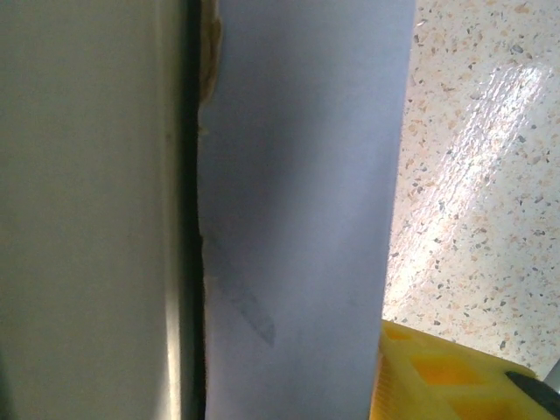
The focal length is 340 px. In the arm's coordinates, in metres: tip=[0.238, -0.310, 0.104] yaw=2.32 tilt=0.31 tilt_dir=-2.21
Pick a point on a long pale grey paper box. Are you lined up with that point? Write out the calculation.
Long pale grey paper box: pixel (302, 118)
Going straight down, the gripper lands at: (284, 334)
Error right in the picture ≈ 0.005 m
Error up in the picture ≈ 0.054 m
Picture right, in the arm's axes = (cos(yaw), sin(yaw)) = (cos(2.32), sin(2.32)) = (-0.681, 0.732)
Picture up, in the arm's axes = (-sin(yaw), cos(yaw)) = (-0.732, -0.681)
Move = error right × picture right + error up × picture up = 0.005 × (-0.681, 0.732) + 0.054 × (-0.732, -0.681) = (-0.043, -0.033) m
New position = tip + move = (0.238, -0.310) + (-0.043, -0.033) = (0.195, -0.343) m
Length of the move = √((-0.043)² + (-0.033)²) = 0.054 m
Lined up (within 0.02 m)? 0.054 ≥ 0.02, so no
